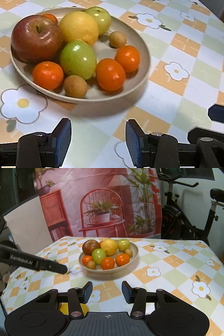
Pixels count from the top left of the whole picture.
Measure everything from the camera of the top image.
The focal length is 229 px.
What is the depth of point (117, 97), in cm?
25.6
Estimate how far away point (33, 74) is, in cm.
26.0
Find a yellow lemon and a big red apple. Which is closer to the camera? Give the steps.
Yellow lemon: at (78, 27), depth ≈ 29.5 cm
Big red apple: at (36, 38), depth ≈ 26.4 cm
Compare the depths: 26.4 < 29.5
Answer: big red apple
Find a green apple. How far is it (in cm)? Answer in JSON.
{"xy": [77, 59], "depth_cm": 26.8}
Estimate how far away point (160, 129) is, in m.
0.27
